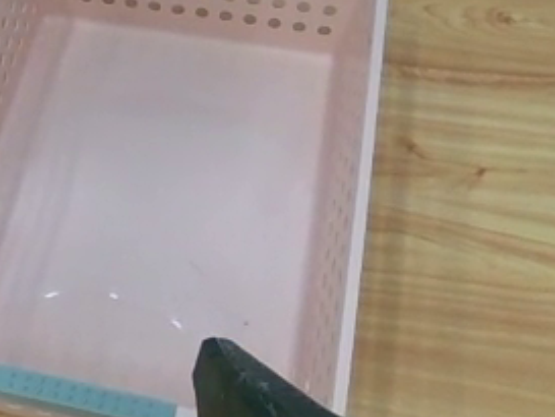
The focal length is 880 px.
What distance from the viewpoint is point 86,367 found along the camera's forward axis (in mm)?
436

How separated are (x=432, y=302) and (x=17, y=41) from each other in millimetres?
277

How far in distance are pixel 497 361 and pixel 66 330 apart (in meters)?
0.217

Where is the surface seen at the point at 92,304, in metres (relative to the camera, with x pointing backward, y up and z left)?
(-0.455, -0.050, 0.097)

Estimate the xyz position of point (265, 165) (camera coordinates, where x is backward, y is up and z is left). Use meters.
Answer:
(-0.519, 0.024, 0.009)

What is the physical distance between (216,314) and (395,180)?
0.444 ft

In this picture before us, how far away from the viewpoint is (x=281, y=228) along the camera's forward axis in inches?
19.61

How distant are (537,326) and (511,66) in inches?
6.88

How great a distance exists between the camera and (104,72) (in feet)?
1.767

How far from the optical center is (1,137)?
0.499 metres

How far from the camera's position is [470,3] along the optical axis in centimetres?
61.3

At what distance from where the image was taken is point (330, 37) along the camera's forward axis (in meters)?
0.555

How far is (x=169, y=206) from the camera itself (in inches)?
19.47

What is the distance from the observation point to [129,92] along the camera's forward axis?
0.534m

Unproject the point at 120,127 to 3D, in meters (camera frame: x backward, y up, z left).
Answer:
(-0.519, 0.049, 0.093)

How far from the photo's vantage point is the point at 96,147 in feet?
1.667

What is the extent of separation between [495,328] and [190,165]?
181 millimetres
